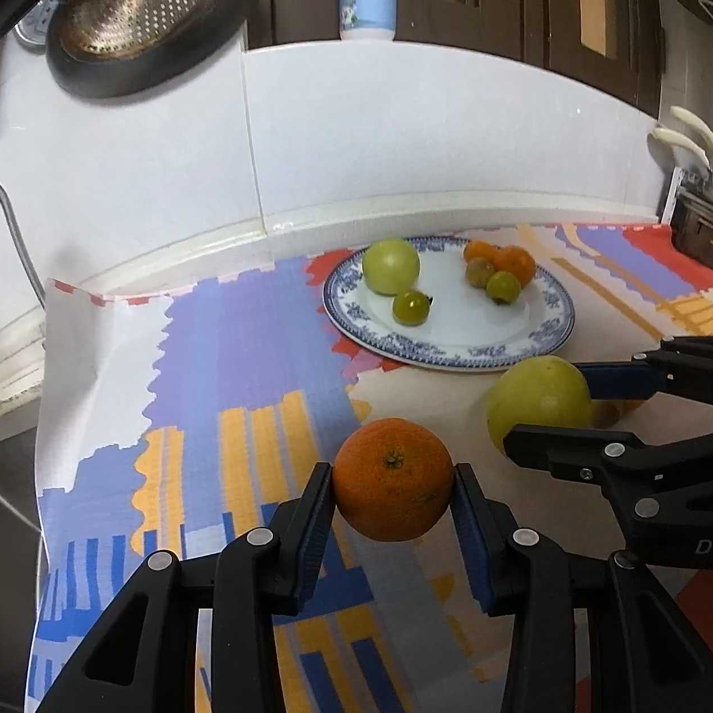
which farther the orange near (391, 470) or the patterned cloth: patterned cloth
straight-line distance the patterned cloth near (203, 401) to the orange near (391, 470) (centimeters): 17
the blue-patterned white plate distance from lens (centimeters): 26
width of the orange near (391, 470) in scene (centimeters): 4
